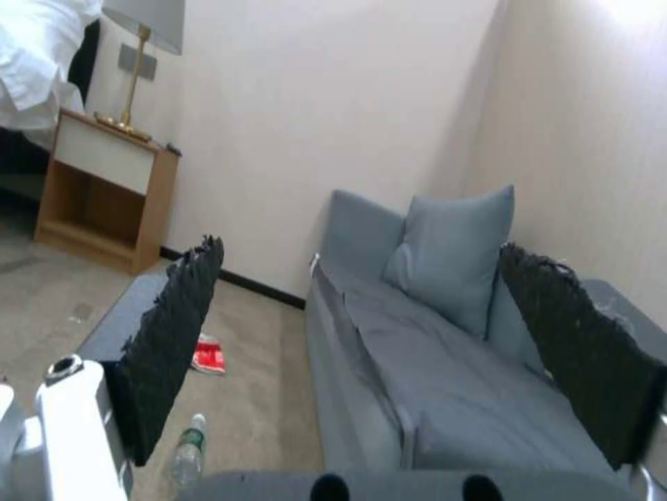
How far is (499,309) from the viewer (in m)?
1.315

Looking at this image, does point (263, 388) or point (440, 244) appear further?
point (440, 244)

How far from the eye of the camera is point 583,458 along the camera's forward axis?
632 millimetres

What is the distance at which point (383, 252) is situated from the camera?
187.5cm

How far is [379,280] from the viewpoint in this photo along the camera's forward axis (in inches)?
69.08

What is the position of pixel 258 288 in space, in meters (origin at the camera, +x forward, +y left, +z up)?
(1.962, 0.441, -0.164)

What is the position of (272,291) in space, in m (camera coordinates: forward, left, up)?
(1.977, 0.363, -0.181)

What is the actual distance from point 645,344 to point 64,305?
4.515ft

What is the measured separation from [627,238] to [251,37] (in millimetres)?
1789

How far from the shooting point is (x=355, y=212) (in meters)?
1.868

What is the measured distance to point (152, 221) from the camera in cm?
160.3

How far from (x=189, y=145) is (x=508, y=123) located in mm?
1707

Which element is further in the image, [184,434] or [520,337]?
[520,337]

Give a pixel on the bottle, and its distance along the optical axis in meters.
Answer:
[187, 452], 0.674 meters

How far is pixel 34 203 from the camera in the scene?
1.733 m

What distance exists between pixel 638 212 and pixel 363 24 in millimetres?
1463

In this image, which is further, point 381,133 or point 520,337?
point 381,133

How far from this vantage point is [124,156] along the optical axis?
1.429 metres
